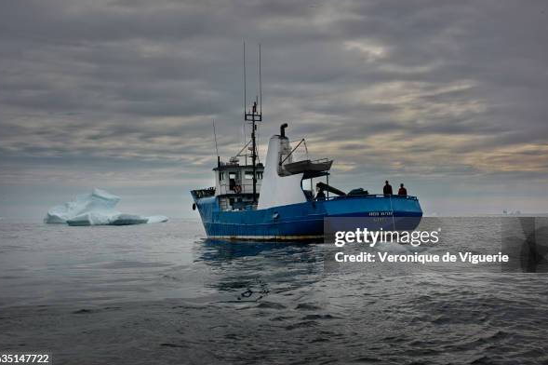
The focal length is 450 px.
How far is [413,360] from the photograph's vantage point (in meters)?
7.51

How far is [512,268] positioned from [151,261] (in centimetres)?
2092

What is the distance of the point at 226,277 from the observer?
1879 cm

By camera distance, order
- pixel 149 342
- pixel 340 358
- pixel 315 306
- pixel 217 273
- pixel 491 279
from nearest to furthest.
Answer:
pixel 340 358 → pixel 149 342 → pixel 315 306 → pixel 491 279 → pixel 217 273

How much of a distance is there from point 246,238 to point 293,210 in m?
7.37

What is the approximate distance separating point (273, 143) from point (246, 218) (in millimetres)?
6791

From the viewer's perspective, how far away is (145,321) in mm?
10978

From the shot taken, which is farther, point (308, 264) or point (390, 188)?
point (390, 188)

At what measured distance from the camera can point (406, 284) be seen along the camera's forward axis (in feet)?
49.7

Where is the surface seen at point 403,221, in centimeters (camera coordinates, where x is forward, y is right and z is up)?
(3228, 927, -277)

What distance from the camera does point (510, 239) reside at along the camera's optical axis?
47238 millimetres

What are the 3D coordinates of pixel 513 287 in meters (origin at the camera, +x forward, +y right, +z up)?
(14.28, 7.58, -3.32)

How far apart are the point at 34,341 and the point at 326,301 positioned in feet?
23.9

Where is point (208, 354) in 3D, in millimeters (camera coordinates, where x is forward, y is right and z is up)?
(8273, -1197, -3157)

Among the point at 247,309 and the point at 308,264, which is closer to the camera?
the point at 247,309

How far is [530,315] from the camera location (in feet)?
34.3

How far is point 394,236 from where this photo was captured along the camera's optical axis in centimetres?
3519

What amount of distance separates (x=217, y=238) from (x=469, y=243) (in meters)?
23.4

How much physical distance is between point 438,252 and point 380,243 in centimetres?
539

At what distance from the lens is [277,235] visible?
3413 cm

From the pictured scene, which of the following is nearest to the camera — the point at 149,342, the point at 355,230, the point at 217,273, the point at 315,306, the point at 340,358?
the point at 340,358

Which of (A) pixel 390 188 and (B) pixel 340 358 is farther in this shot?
(A) pixel 390 188

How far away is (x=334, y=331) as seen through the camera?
946 centimetres
